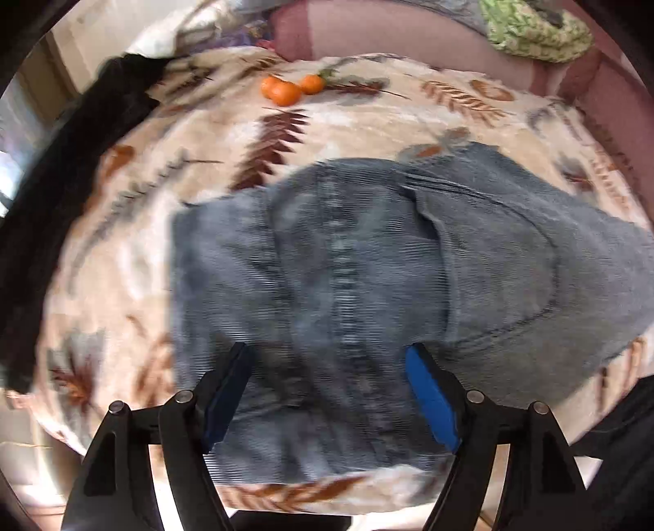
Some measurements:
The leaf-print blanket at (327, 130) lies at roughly 23.4 cm from the camera.
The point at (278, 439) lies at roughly 9.4 cm from the camera.
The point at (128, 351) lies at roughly 13.7 cm from the camera.
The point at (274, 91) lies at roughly 25.7 cm from the camera.
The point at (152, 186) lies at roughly 20.7 cm from the camera.
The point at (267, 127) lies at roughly 24.4 cm from the camera.
